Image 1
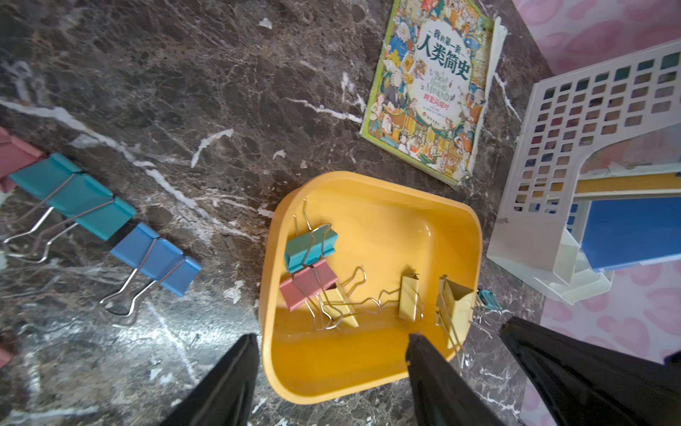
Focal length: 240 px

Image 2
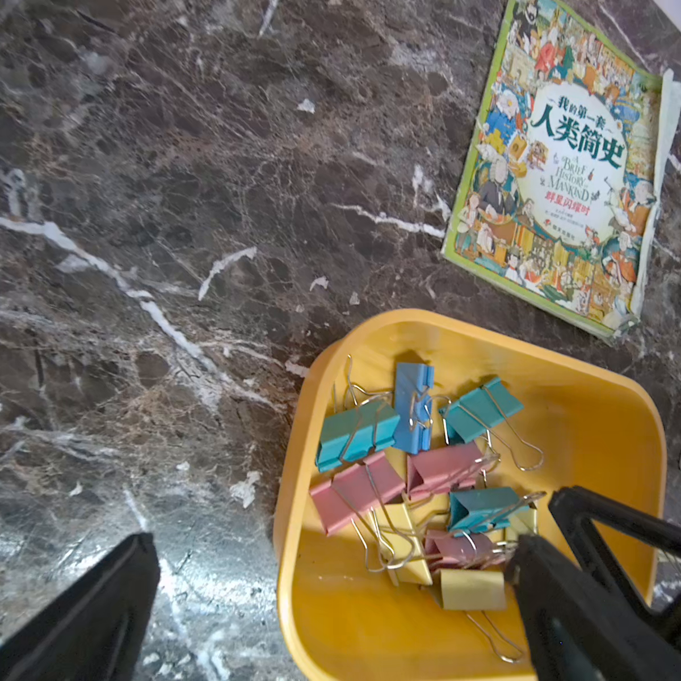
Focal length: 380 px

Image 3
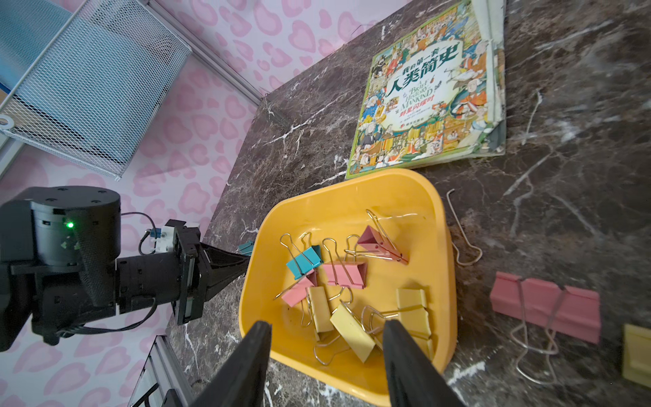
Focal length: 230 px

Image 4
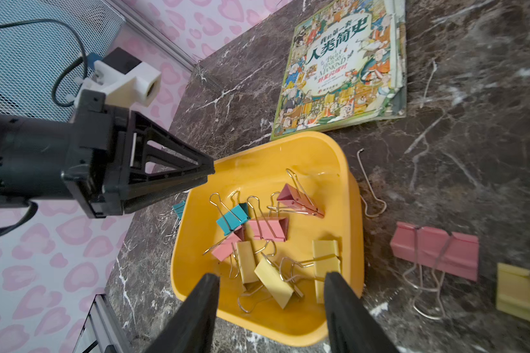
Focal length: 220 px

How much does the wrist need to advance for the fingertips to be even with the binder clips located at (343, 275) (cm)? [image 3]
13.7cm
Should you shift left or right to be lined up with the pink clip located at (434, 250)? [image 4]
right
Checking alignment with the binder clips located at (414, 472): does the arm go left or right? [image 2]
right
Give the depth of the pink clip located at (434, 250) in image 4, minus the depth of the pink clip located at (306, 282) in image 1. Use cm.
-6.6cm
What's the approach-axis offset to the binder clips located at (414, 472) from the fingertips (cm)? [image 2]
11.7cm
